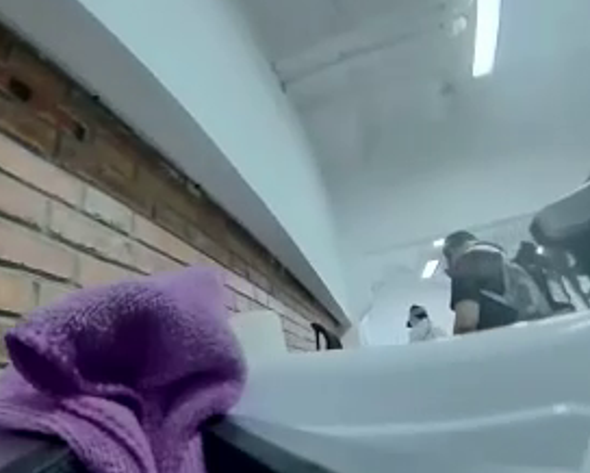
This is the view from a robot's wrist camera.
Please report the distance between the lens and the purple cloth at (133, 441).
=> About 6.8 centimeters from the camera.
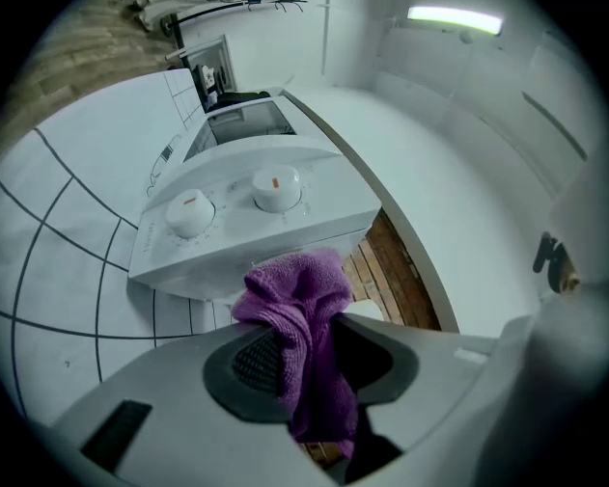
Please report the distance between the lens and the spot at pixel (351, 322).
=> About 7.7 centimeters from the camera.
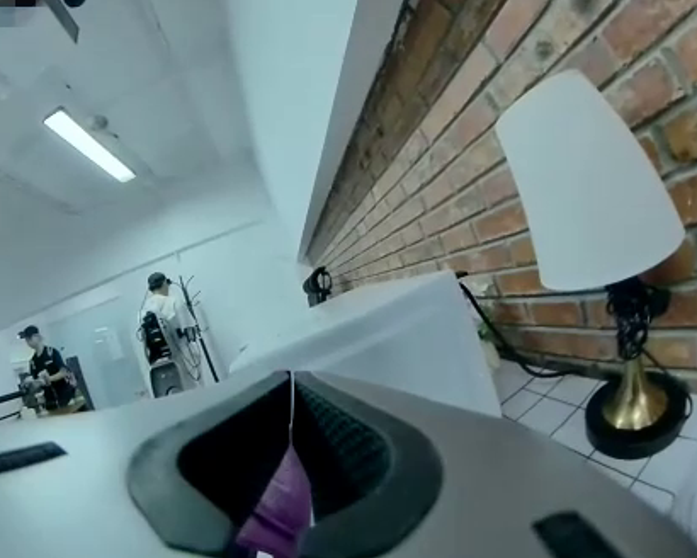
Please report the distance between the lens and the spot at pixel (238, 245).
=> About 295.7 centimeters from the camera.
